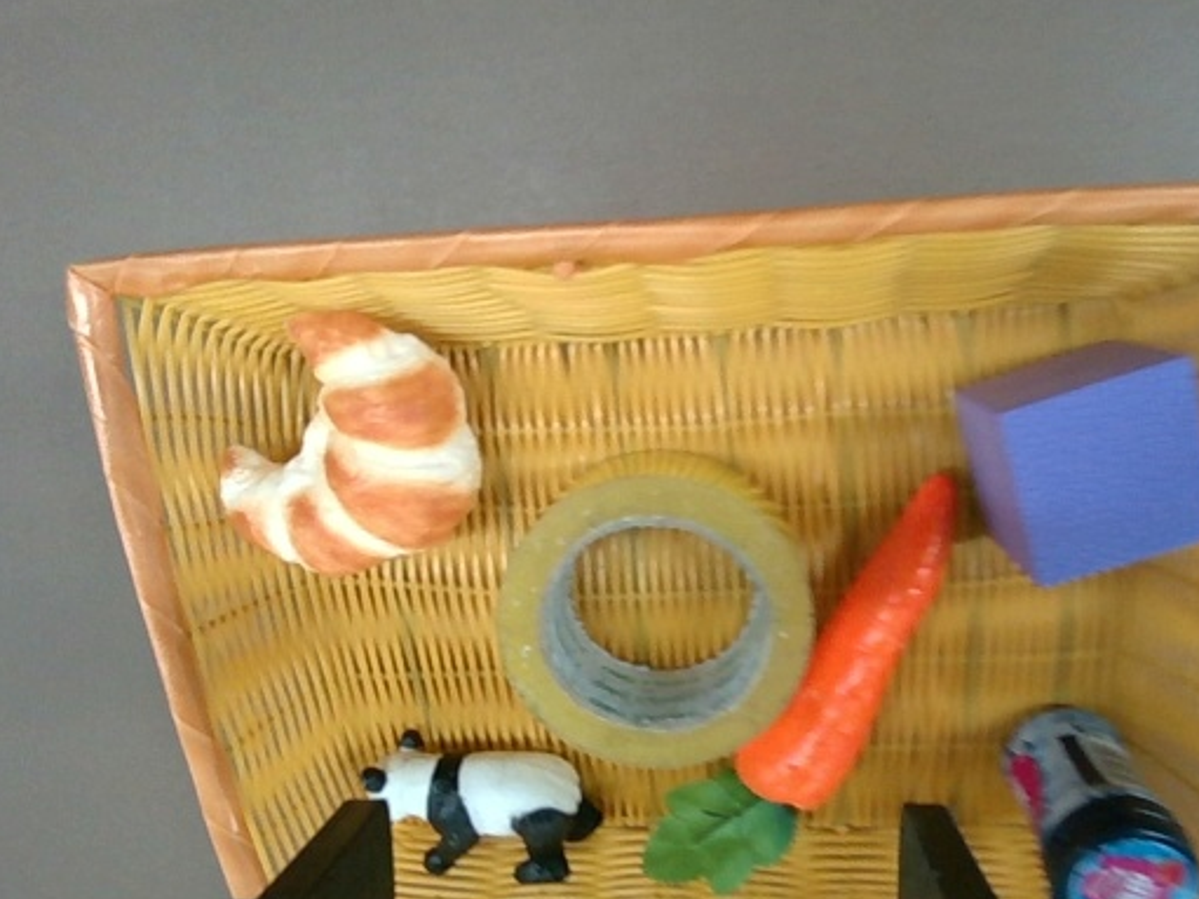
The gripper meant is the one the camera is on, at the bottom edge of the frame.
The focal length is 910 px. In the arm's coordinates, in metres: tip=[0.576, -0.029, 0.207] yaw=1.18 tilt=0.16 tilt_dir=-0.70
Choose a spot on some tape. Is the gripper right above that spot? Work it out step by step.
Tape: pixel (655, 611)
Spot straight below the gripper: (700, 550)
Offset right in the picture ≈ -0.019 m
Offset up in the picture ≈ -0.027 m
Picture right, in the arm's axes = (cos(yaw), sin(yaw)) = (cos(1.18), sin(1.18)) = (0.381, 0.925)
Picture up, in the arm's axes = (-sin(yaw), cos(yaw)) = (-0.925, 0.381)
Move = offset right * picture right + offset up * picture up = -0.019 * (0.381, 0.925) + (-0.027) * (-0.925, 0.381) = (0.018, -0.028) m
Goal = tip + move = (0.576, -0.029) + (0.018, -0.028) = (0.594, -0.057) m
Length of the move = sqrt(0.018^2 + (-0.028)^2) = 0.033 m
Lined up (within 0.02 m)? 0.033 >= 0.02, so no
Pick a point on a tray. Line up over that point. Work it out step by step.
Tray: pixel (719, 238)
Spot straight below the gripper: (700, 550)
Offset right in the picture ≈ 0.011 m
Offset up in the picture ≈ 0.116 m
Picture right, in the arm's axes = (cos(yaw), sin(yaw)) = (cos(1.18), sin(1.18)) = (0.381, 0.925)
Picture up, in the arm's axes = (-sin(yaw), cos(yaw)) = (-0.925, 0.381)
Move = offset right * picture right + offset up * picture up = 0.011 * (0.381, 0.925) + 0.116 * (-0.925, 0.381) = (-0.103, 0.054) m
Goal = tip + move = (0.576, -0.029) + (-0.103, 0.054) = (0.473, 0.025) m
Length of the move = sqrt((-0.103)^2 + 0.054^2) = 0.116 m
Lined up before moving (within 0.02 m)? 0.116 >= 0.02, so no
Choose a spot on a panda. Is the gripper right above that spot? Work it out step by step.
Panda: pixel (484, 794)
Spot straight below the gripper: (700, 550)
Offset right in the picture ≈ -0.087 m
Offset up in the picture ≈ -0.093 m
Picture right, in the arm's axes = (cos(yaw), sin(yaw)) = (cos(1.18), sin(1.18)) = (0.381, 0.925)
Picture up, in the arm's axes = (-sin(yaw), cos(yaw)) = (-0.925, 0.381)
Move = offset right * picture right + offset up * picture up = -0.087 * (0.381, 0.925) + (-0.093) * (-0.925, 0.381) = (0.053, -0.116) m
Goal = tip + move = (0.576, -0.029) + (0.053, -0.116) = (0.629, -0.145) m
Length of the move = sqrt(0.053^2 + (-0.116)^2) = 0.128 m
Lined up (within 0.02 m)? 0.128 >= 0.02, so no
